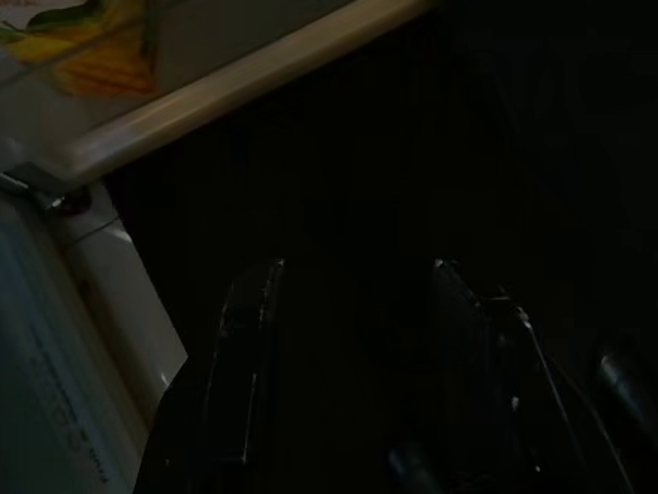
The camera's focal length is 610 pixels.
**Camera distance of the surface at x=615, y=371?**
628 mm.

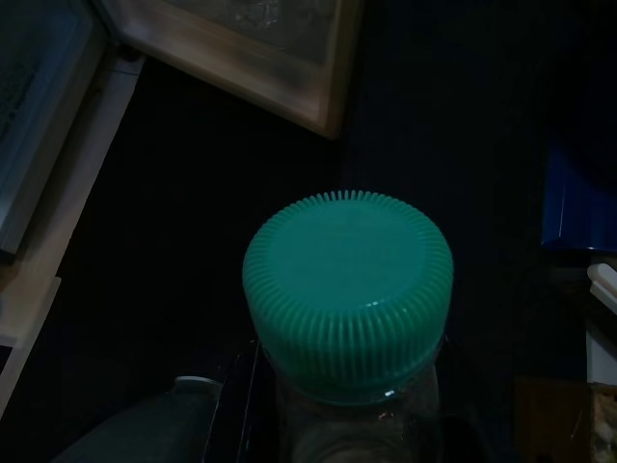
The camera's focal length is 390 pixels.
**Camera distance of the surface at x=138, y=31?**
712 mm.

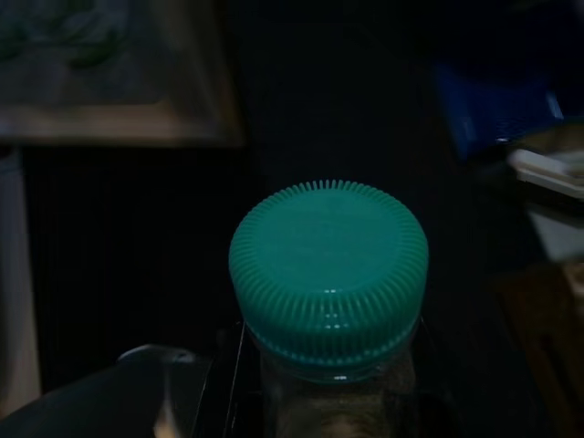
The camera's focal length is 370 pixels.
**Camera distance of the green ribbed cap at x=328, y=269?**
62 mm.

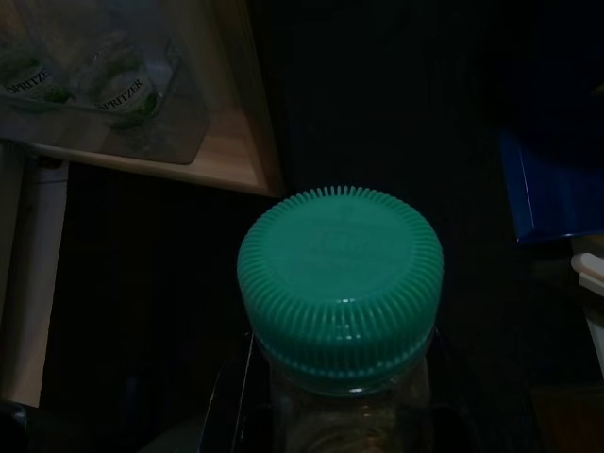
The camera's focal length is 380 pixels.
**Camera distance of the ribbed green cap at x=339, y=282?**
61 mm.

